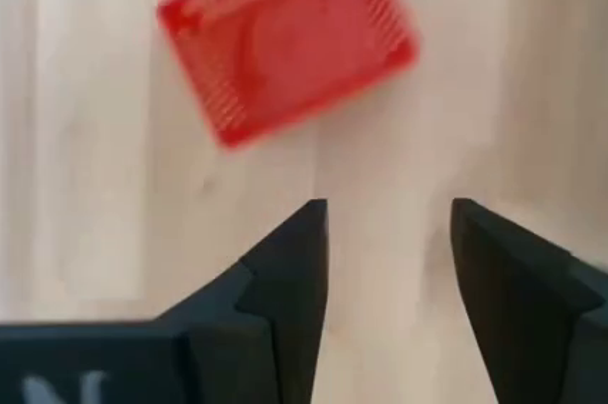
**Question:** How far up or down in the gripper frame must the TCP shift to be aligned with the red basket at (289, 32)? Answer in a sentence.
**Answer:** Looking through the wrist camera, the vertical separation between the gripper's forward line and the red basket at (289, 32) is 15 mm up.

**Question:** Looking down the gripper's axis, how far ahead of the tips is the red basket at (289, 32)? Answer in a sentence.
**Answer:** The axial distance from the jaws to the red basket at (289, 32) is 277 mm.

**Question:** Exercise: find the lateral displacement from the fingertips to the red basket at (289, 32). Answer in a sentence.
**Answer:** Taken left-right from the claw, the red basket at (289, 32) is located 58 mm to the left.

